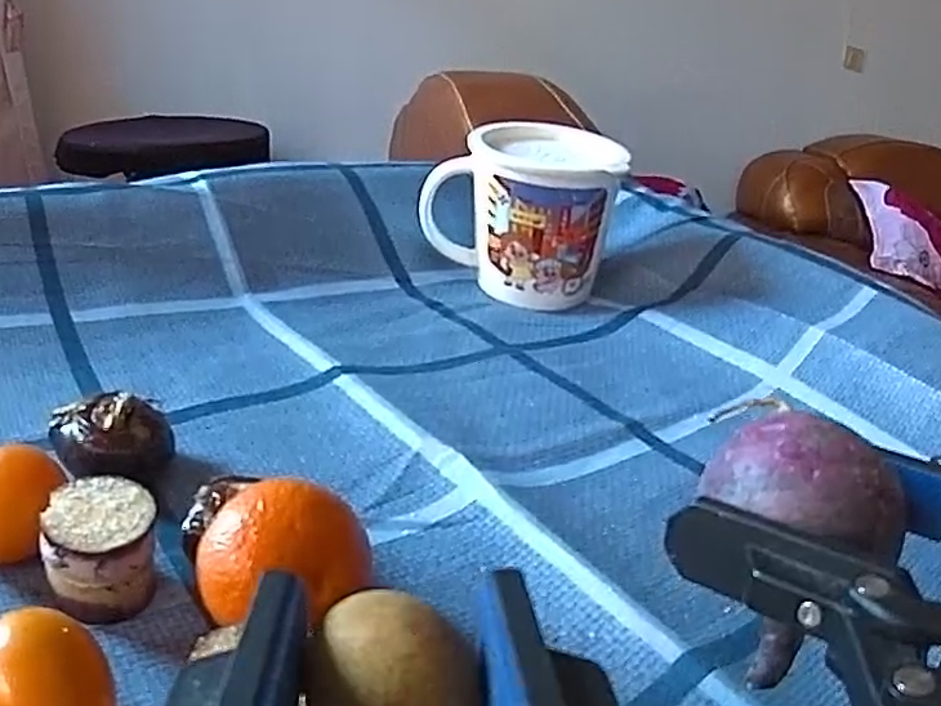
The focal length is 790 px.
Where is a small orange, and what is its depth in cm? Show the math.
Pixel: (294, 526)
Endpoints: (198, 550), (370, 555)
Size in pixels = √((370 − 198)² + (555 − 550)²) = 172 px
Physical size ≈ 4.5 cm
Depth = focal length × physical size / size in pixels = 790 × 4.5 / 172 = 20.7 cm
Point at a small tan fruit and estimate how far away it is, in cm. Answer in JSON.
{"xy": [395, 683], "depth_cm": 10.1}
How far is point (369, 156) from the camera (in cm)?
249.4
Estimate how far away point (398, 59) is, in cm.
235.3
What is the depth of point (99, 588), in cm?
20.3
